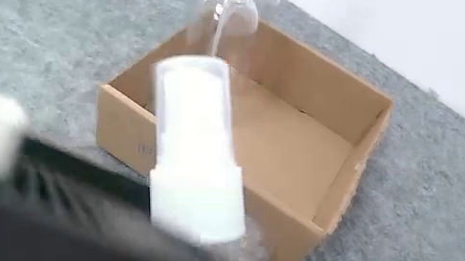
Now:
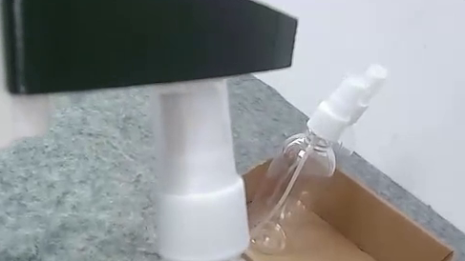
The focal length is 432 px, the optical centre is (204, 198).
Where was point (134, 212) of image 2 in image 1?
[48, 106]
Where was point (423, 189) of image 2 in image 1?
[366, 37]
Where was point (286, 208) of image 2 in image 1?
hidden
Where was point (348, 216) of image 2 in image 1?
[285, 78]
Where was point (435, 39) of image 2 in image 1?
out of view
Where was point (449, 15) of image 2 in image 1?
out of view
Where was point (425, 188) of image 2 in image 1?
[368, 36]
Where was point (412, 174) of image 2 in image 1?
[354, 22]
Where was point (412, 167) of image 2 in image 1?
[354, 14]
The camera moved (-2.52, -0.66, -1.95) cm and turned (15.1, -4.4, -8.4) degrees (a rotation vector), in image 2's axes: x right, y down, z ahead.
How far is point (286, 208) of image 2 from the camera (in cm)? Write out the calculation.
In image 1: hidden, so can't triangulate
Depth by eye ~ 35.1 cm
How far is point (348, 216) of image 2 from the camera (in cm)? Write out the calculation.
In image 1: (285, 78)
Lens distortion: small
Without the rotation = (285, 78) rotated by (-15.1, 4.4, 8.4) degrees = (325, 209)
Disparity in x = 325 - 348 = -23 px
Pixels from centre = 325 - 204 = 121 px
Depth = (focal length * move right - pixels from centre * move ahead) / disparity = (432 * (-2.52) - 121 * (-1.95)) / (-23) = (-1088.64 - (-235.95)) / (-23) = -852.69 / (-23) = 37.1 cm
